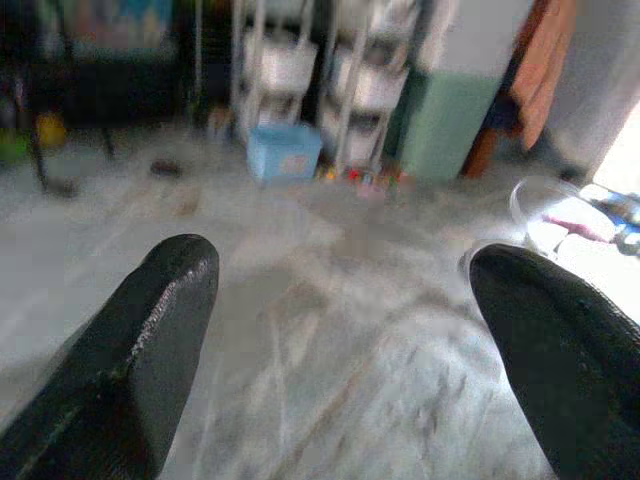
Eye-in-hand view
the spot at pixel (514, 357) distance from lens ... 86 mm
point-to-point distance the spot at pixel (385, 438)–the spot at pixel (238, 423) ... 317 mm
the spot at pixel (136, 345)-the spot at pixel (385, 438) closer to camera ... the spot at pixel (136, 345)
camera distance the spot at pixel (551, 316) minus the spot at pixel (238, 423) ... -773 mm
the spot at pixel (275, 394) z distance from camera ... 916 mm
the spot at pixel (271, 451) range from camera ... 816 mm
